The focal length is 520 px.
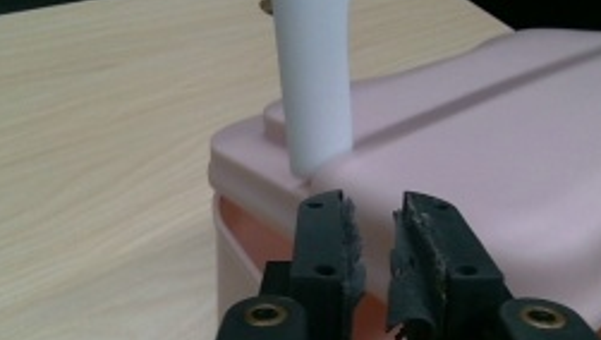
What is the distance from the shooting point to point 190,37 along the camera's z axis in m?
0.53

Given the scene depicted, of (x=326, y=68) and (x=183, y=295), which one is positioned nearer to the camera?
(x=326, y=68)

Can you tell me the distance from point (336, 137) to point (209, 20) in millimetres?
446

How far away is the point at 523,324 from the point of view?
6.6 cm

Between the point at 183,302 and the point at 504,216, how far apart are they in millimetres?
252

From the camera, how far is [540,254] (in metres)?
0.10

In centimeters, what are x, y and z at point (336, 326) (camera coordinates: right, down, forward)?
(0.5, 2.3, 7.6)

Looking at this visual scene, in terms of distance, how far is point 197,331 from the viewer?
1.006 ft

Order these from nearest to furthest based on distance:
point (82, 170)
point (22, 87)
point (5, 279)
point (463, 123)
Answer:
point (463, 123) → point (5, 279) → point (82, 170) → point (22, 87)

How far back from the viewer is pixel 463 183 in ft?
0.42

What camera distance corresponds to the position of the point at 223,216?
0.21 m

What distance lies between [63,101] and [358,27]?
320mm

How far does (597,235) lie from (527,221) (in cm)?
1.5

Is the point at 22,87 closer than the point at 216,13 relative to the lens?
Yes

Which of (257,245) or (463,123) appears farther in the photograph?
(257,245)

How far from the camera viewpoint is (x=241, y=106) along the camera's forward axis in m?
0.46

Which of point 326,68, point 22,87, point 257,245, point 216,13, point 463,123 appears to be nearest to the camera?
point 326,68

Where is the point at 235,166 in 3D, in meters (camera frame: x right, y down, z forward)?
(-0.023, -0.001, 0.189)

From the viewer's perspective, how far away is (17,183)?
369 mm

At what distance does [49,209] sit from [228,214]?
0.20 m

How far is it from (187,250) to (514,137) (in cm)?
24.4

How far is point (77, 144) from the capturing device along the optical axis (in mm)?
402

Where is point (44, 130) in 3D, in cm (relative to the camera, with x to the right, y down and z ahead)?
(-19.5, -2.9, 40.9)
